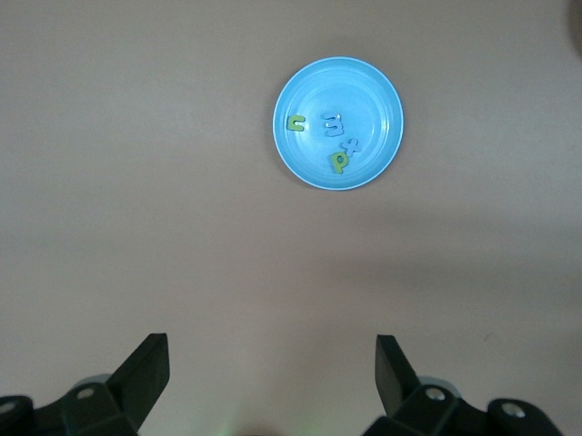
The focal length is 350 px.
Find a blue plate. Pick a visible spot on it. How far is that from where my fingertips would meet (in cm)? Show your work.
Where the fingertips would meet: pixel (271, 355), depth ≈ 16.4 cm
Blue plate: pixel (338, 117), depth ≈ 55.5 cm
Forward = object depth - fingertip depth = 55.5 - 16.4 = 39.1 cm
Right of the fingertips ≈ 8.1 cm
Down from the fingertips ≈ -22.7 cm
Total distance = √(forward² + right² + down²) = √(39.1² + 8.1² + (-22.7)²) = 45.9 cm
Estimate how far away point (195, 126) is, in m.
0.571
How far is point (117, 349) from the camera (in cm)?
64.6
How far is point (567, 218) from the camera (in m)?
0.578
